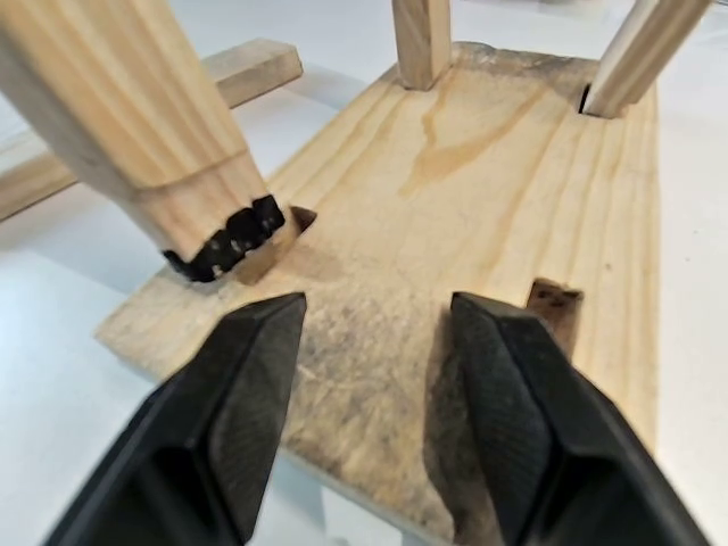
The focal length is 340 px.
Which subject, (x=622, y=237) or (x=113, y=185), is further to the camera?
(x=622, y=237)

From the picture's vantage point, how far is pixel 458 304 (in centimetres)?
9.1

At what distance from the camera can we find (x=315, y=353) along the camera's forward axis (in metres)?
0.097

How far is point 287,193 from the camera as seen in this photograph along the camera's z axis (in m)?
0.137

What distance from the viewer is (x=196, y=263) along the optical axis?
0.104 meters

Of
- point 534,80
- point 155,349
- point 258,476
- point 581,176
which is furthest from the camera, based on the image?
point 534,80

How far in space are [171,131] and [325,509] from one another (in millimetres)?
103

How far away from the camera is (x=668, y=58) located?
5.28 inches

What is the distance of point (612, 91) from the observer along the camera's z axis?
0.492ft

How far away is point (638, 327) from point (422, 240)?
0.220ft

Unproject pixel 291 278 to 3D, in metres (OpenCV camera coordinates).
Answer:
(-0.024, -0.004, 0.111)

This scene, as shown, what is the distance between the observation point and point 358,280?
0.109m

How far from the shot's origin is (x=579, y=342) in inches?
3.83

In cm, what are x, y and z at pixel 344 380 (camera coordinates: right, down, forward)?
(-0.6, 2.4, 9.2)

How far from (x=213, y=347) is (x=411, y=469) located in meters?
0.051

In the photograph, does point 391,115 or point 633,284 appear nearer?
point 633,284

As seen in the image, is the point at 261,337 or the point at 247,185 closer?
the point at 261,337

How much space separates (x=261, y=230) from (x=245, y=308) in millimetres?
45

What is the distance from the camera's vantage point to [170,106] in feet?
0.273

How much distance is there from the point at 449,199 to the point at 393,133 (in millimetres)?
51

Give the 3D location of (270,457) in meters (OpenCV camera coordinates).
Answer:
(-0.020, 0.035, 0.072)

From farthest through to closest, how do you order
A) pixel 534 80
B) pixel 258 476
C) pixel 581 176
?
pixel 534 80
pixel 581 176
pixel 258 476

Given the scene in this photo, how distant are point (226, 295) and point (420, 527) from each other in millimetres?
83
